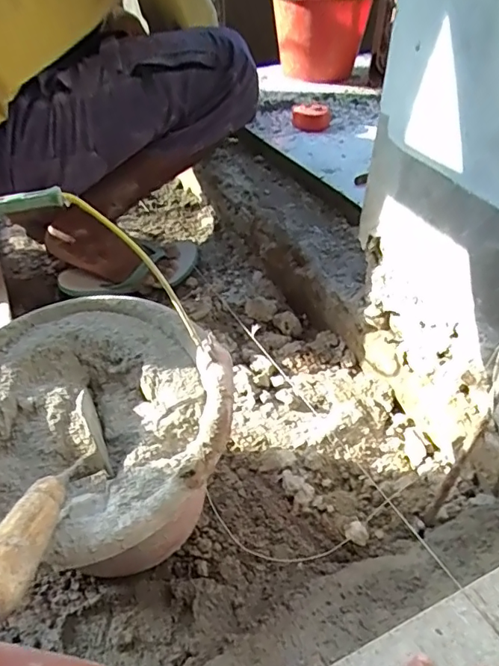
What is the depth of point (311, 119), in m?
1.125
